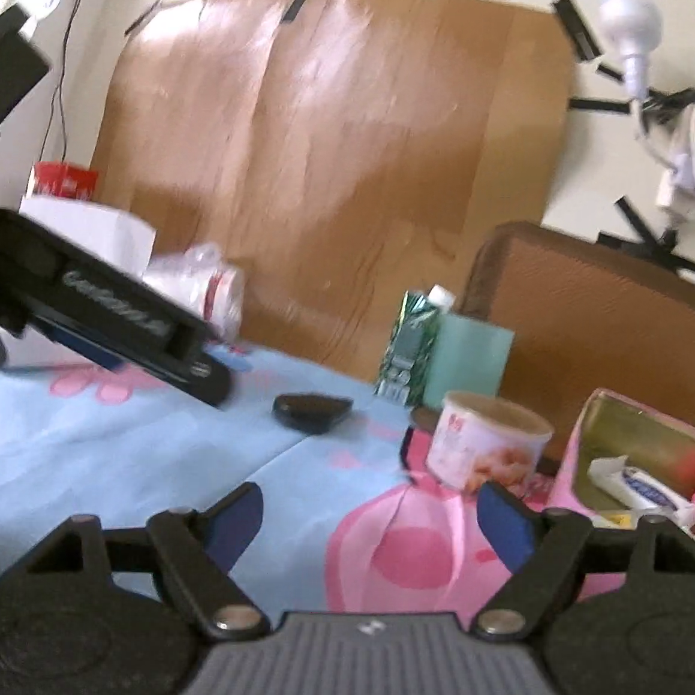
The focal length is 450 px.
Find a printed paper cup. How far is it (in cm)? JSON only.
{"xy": [486, 446], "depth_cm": 26.5}
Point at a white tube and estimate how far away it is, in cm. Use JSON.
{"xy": [638, 488], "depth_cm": 29.3}
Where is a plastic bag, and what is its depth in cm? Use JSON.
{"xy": [200, 280], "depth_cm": 44.5}
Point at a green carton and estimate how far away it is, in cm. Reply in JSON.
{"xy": [409, 340], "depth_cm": 43.2}
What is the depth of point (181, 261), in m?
0.480
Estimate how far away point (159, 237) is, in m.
0.566
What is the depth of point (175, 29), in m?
0.477
